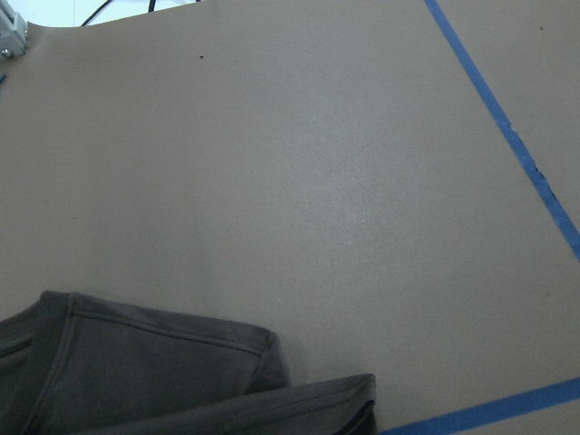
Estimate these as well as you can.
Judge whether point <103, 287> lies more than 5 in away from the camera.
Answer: Yes
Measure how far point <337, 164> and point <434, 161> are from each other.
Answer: Roughly 2.8 in
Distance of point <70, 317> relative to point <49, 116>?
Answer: Roughly 7.2 in
